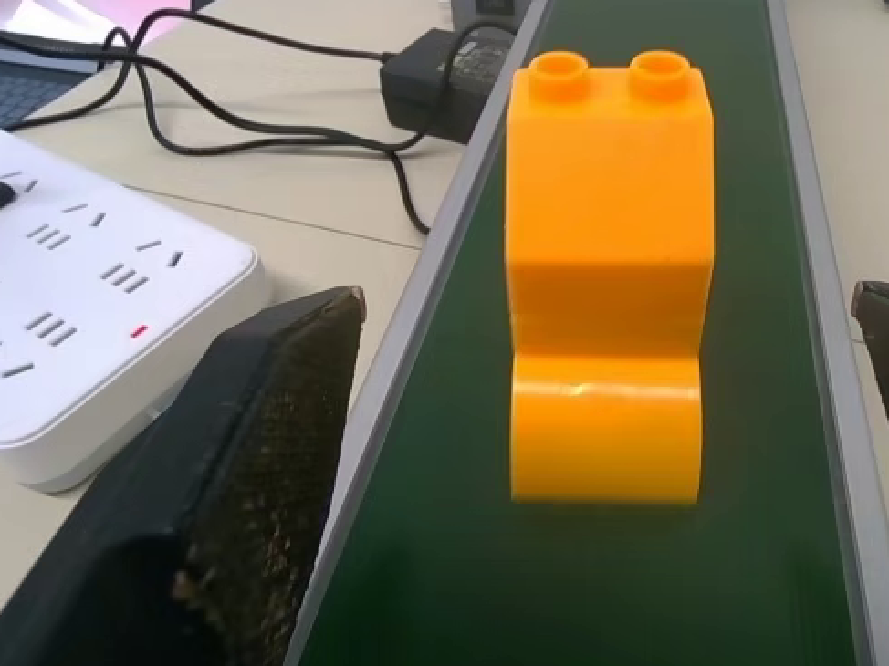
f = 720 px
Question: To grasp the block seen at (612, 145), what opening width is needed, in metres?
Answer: 0.029 m, roughly.

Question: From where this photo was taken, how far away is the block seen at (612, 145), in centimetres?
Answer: Around 10.2 cm.

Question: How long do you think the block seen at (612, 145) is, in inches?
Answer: Looks like 2.8 in.

